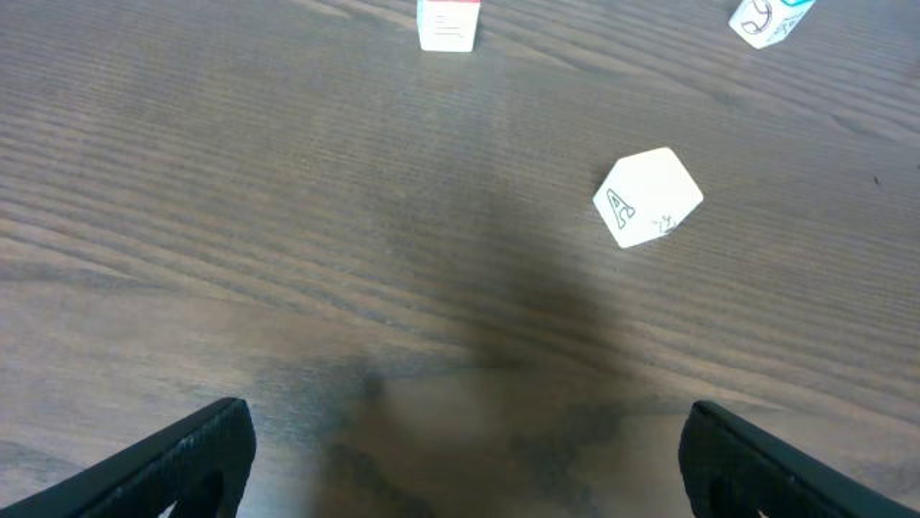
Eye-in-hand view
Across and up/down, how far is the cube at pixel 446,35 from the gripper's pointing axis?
1 cm to the left and 7 cm up
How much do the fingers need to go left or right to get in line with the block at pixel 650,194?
8 cm to the right
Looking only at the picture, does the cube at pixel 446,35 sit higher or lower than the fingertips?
higher
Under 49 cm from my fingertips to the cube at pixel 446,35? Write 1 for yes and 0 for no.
1
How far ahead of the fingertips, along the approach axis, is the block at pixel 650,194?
12 cm
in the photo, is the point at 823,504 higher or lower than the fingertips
lower
